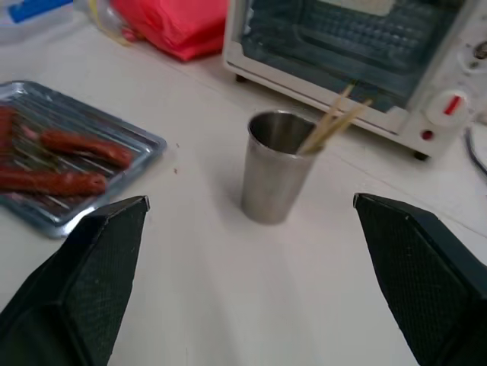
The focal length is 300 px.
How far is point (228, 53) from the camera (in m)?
0.444
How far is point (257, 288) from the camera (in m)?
0.233
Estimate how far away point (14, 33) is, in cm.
47.9
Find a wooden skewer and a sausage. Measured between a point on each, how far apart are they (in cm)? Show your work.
Wooden skewer: at (323, 125), depth ~ 22.4 cm
Sausage: at (59, 141), depth ~ 28.8 cm
Gap in the image plane ~ 23.6 cm
Depth gap = 28.8 - 22.4 = 6.4 cm
Straight-line distance = sqrt(gap in the image plane**2 + depth gap**2) = sqrt(23.6**2 + 6.4**2) = 24.5 cm
